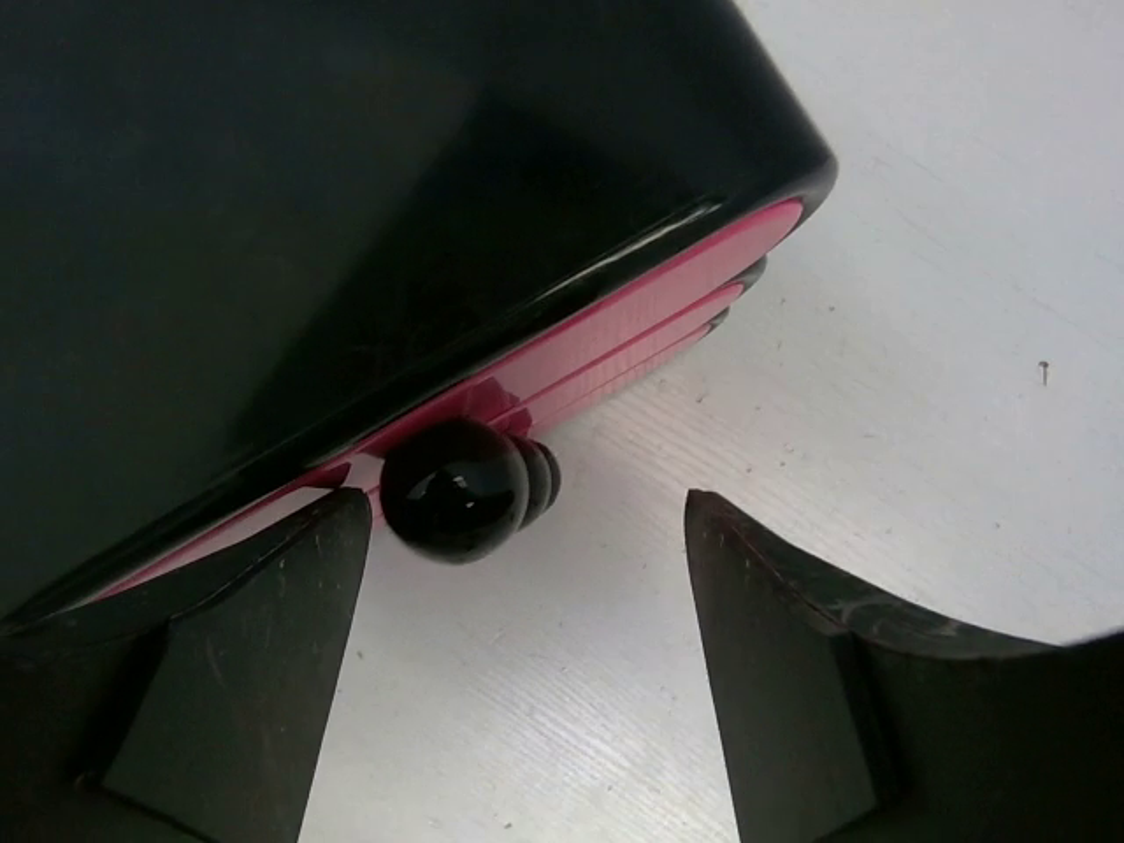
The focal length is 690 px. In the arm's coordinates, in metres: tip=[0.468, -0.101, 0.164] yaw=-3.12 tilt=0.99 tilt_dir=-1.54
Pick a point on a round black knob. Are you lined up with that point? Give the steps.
Round black knob: pixel (452, 494)
Spot straight below the gripper: (523, 505)
Offset right in the picture ≈ -0.013 m
Offset up in the picture ≈ 0.002 m
Picture right, in the arm's axes = (cos(yaw), sin(yaw)) = (cos(-3.12), sin(-3.12)) = (-1.000, -0.022)
Picture up, in the arm's axes = (-sin(yaw), cos(yaw)) = (0.022, -1.000)
Move = offset right * picture right + offset up * picture up = -0.013 * (-1.000, -0.022) + 0.002 * (0.022, -1.000) = (0.013, -0.002) m
Target = tip + move = (0.468, -0.101) + (0.013, -0.002) = (0.481, -0.103) m
Distance to move = sqrt(0.013^2 + (-0.002)^2) = 0.013 m
Lined up (within 0.02 m)? 0.013 < 0.02, so yes
